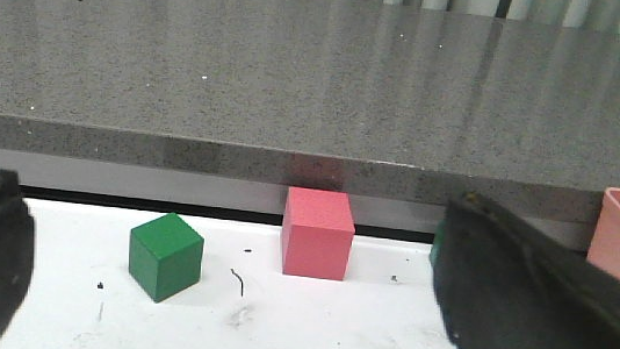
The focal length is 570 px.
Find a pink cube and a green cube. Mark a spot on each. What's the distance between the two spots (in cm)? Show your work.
Pink cube: at (316, 225), depth ≈ 52.5 cm
Green cube: at (164, 244), depth ≈ 49.3 cm
Gap across the image ≈ 13.6 cm
Depth gap = 52.5 − 49.3 = 3.2 cm
Straight-line distance = √(gap across the image² + depth gap²) = √(13.6² + 3.2²) = 14.0 cm
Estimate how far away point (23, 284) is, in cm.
9.5
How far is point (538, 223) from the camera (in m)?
0.599
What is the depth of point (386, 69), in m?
0.806
